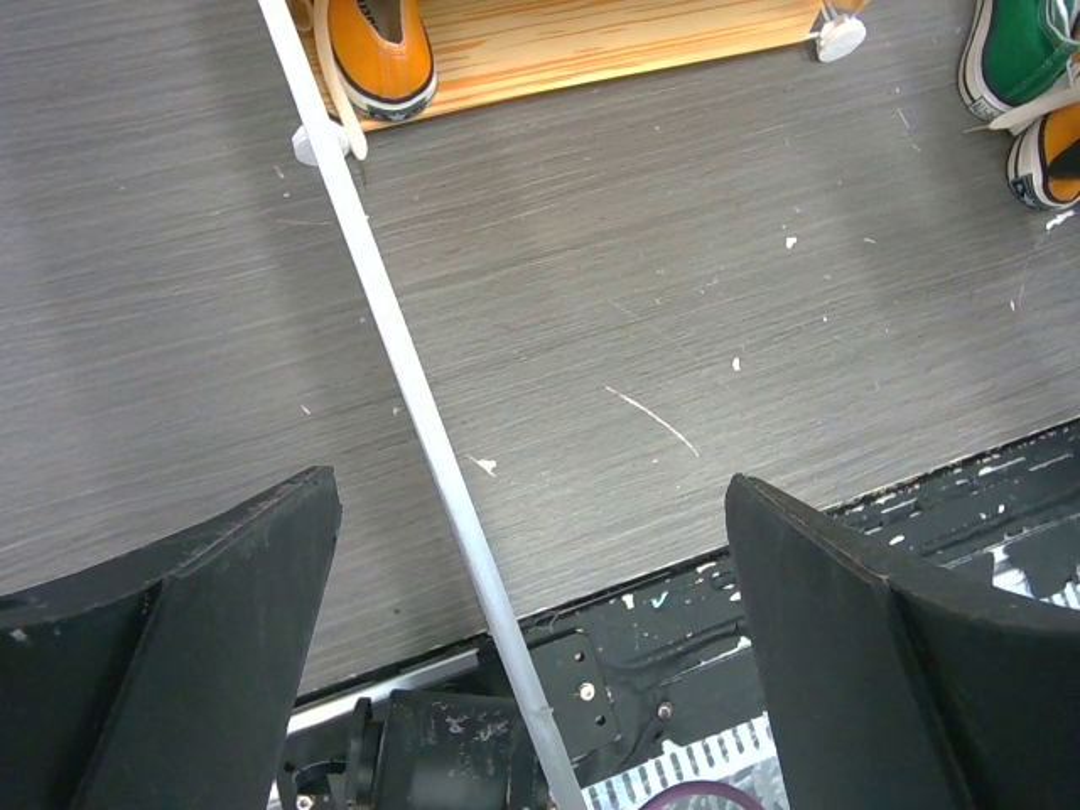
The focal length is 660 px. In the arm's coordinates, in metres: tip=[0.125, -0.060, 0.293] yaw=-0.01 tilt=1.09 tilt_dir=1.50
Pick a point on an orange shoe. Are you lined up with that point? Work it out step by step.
Orange shoe: pixel (380, 43)
Spot straight below the gripper: (477, 520)
Gap right in the picture ≈ -0.070 m
Gap up in the picture ≈ 0.274 m
Picture right, in the arm's axes = (cos(yaw), sin(yaw)) = (cos(-0.01), sin(-0.01)) = (1.000, -0.010)
Picture up, in the arm's axes = (-sin(yaw), cos(yaw)) = (0.010, 1.000)
Move = gap right * picture right + gap up * picture up = -0.070 * (1.000, -0.010) + 0.274 * (0.010, 1.000) = (-0.067, 0.275) m
New position = tip + move = (0.125, -0.060) + (-0.067, 0.275) = (0.058, 0.215) m
Length of the move = sqrt((-0.067)^2 + 0.275^2) = 0.283 m
Lined up (within 0.02 m)? 0.283 >= 0.02, so no
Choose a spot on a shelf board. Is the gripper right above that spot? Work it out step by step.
Shelf board: pixel (500, 49)
Spot straight below the gripper: (477, 520)
Gap right in the picture ≈ 0.005 m
Gap up in the picture ≈ 0.332 m
Picture right, in the arm's axes = (cos(yaw), sin(yaw)) = (cos(-0.01), sin(-0.01)) = (1.000, -0.010)
Picture up, in the arm's axes = (-sin(yaw), cos(yaw)) = (0.010, 1.000)
Move = gap right * picture right + gap up * picture up = 0.005 * (1.000, -0.010) + 0.332 * (0.010, 1.000) = (0.008, 0.332) m
New position = tip + move = (0.125, -0.060) + (0.008, 0.332) = (0.133, 0.272) m
Length of the move = sqrt(0.008^2 + 0.332^2) = 0.332 m
Lined up (within 0.02 m)? 0.332 >= 0.02, so no
